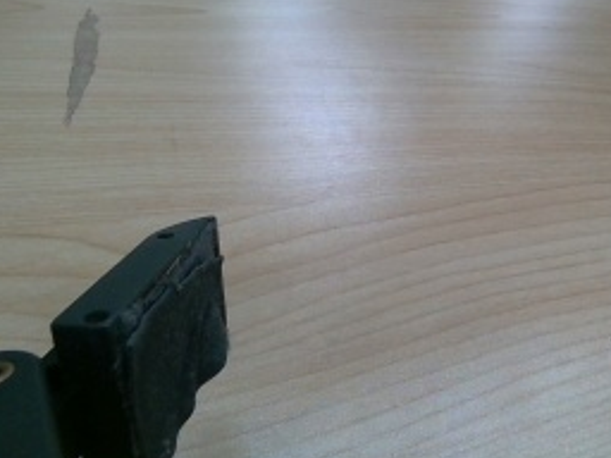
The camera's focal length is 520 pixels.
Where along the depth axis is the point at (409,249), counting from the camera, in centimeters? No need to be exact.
It's roughly 16 centimeters from the lens.

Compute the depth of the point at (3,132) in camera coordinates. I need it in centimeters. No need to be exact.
It's about 19 centimeters away.

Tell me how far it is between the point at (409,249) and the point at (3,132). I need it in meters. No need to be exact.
About 0.14 meters apart.

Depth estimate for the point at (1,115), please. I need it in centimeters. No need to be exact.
Its depth is about 19 centimeters.

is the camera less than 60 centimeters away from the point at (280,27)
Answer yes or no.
Yes

